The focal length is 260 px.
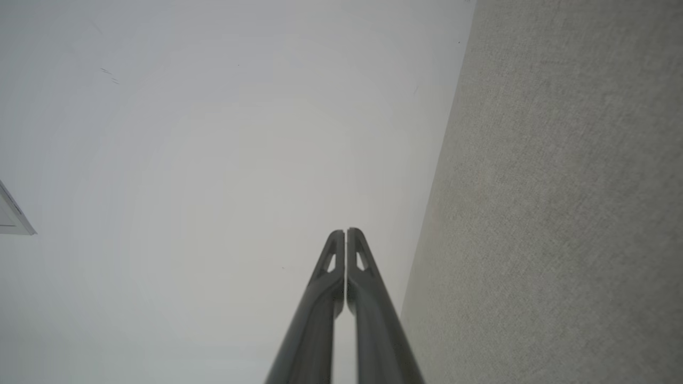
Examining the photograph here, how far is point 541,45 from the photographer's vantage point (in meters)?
0.189

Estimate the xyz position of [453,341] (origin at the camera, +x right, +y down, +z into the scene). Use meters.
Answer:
(0.140, 0.184, 0.317)

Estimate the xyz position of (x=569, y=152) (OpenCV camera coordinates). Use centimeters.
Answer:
(14.7, -2.5, 16.3)

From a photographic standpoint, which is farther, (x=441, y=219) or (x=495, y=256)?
(x=441, y=219)

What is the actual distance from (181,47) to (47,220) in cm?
48.7

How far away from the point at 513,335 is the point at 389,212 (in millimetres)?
356

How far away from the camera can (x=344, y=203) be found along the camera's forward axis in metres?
0.543

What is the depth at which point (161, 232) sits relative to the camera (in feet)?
1.857

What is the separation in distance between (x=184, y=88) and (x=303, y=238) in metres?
0.364

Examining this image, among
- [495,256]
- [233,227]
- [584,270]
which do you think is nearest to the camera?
[584,270]

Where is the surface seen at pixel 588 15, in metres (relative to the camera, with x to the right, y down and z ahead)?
(0.151, -0.107, 0.148)

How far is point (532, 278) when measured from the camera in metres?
0.191

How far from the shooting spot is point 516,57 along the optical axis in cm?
22.0

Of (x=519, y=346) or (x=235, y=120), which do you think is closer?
(x=519, y=346)

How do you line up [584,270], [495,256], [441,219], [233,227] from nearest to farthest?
[584,270] < [495,256] < [441,219] < [233,227]

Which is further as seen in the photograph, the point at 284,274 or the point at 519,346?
the point at 284,274

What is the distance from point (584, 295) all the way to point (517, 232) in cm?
6.6

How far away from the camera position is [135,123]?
48.3cm

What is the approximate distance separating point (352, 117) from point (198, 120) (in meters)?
0.288

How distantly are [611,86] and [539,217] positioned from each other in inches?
3.63

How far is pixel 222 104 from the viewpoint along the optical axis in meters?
0.474

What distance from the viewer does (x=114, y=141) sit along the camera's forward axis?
0.493 meters

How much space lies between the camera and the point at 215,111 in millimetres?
479
